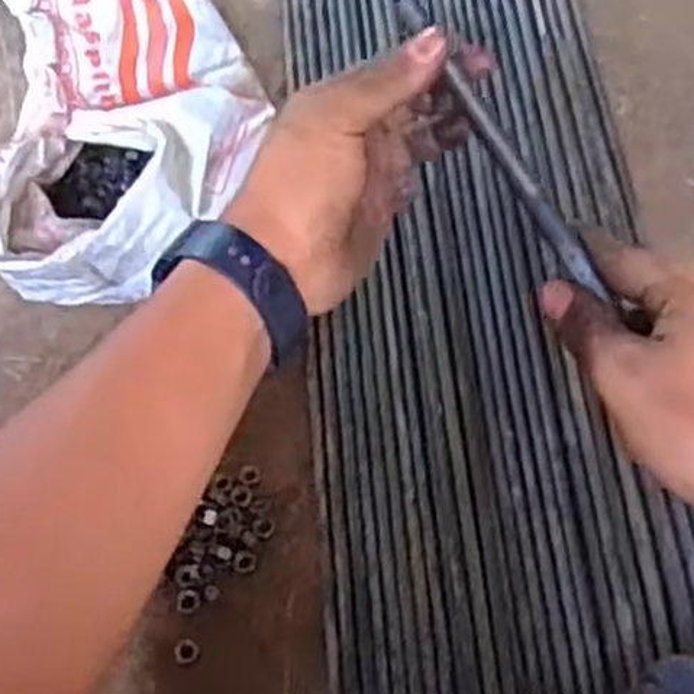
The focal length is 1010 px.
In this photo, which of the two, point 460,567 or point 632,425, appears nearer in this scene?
point 632,425

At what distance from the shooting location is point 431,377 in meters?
0.885

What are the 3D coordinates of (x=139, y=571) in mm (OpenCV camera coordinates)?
(-67, 73, 330)

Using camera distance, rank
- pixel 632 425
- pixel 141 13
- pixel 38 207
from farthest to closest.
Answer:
1. pixel 141 13
2. pixel 38 207
3. pixel 632 425

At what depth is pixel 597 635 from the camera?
773 mm

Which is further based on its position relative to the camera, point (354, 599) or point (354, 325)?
point (354, 325)

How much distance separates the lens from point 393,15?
3.677 feet

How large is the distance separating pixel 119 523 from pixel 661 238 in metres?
0.770

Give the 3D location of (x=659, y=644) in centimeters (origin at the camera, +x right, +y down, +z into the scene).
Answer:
(23.8, 22.5, 76.6)

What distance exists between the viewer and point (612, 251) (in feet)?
1.248

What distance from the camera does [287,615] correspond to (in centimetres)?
80.5

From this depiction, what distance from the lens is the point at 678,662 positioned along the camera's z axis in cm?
73.3

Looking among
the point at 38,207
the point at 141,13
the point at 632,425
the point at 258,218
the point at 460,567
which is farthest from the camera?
the point at 141,13

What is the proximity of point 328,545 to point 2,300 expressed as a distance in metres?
0.418

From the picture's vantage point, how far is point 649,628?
0.774 meters

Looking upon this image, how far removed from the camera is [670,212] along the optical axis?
98.3 cm

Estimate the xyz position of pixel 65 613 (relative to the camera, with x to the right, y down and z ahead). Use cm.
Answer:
(-8.4, 8.0, 30.4)

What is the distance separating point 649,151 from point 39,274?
2.014 feet

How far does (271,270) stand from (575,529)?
52.1cm

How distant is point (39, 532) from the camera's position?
0.303 m

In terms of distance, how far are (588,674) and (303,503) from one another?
0.262 metres

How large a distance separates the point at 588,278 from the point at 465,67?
0.326 ft
